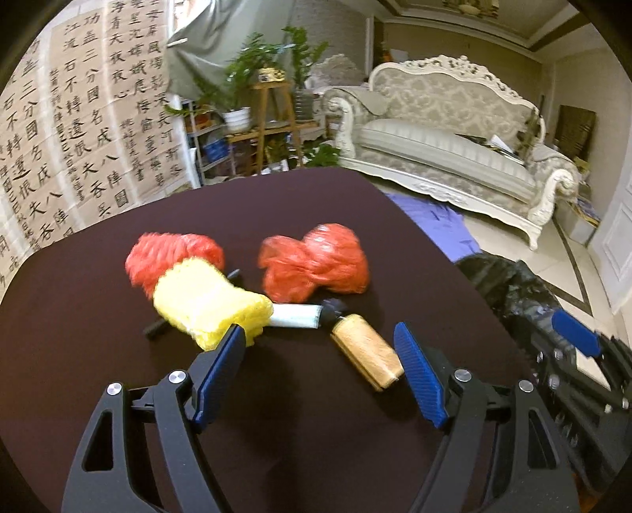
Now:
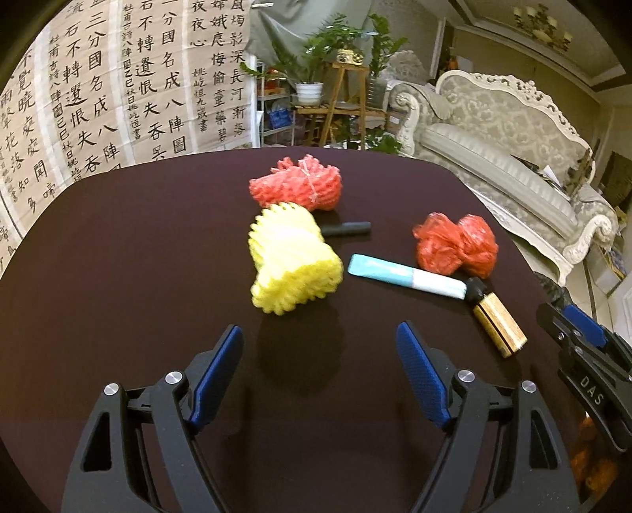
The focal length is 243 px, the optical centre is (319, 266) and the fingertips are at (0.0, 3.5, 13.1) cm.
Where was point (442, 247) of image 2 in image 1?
[286, 273]
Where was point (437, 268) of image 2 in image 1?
[287, 296]
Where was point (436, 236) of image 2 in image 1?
[276, 262]
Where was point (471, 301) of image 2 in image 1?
[326, 329]
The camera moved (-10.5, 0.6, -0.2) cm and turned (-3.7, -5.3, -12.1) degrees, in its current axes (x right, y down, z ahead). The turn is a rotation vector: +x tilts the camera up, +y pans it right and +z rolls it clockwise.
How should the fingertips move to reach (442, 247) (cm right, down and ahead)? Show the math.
Same point in image 1: (286, 273)
Lens distortion: too large to triangulate
Depth by eye ≈ 17.4 cm
Right of the camera ≈ 9.7 cm
Down from the camera ≈ -1.5 cm
Offset = (right, down, depth) - fingertips = (9.7, -1.5, 17.4) - (0.0, 3.5, 13.1) = (9.7, -5.0, 4.3) cm
Would closing now pinch that exact spot? no
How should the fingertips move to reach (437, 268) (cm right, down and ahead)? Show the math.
Same point in image 1: (287, 296)
Lens distortion: too large to triangulate
Depth by eye ≈ 17.6 cm
Right of the camera ≈ 9.4 cm
Down from the camera ≈ 0.2 cm
Offset = (right, down, depth) - fingertips = (9.4, 0.2, 17.6) - (0.0, 3.5, 13.1) = (9.4, -3.3, 4.5) cm
Would closing now pinch that exact spot? no
